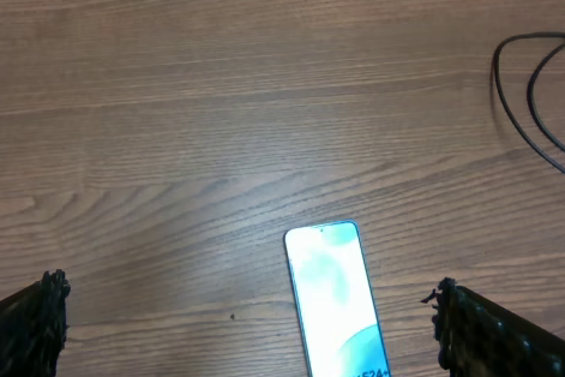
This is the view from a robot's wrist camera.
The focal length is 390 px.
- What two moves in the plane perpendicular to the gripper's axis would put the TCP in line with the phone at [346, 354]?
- 8.5 centimetres right and 24.7 centimetres down.
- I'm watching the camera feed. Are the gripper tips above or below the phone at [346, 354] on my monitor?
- Above.
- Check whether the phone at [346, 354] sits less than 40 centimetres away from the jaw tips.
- Yes.
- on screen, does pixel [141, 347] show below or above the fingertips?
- Below.
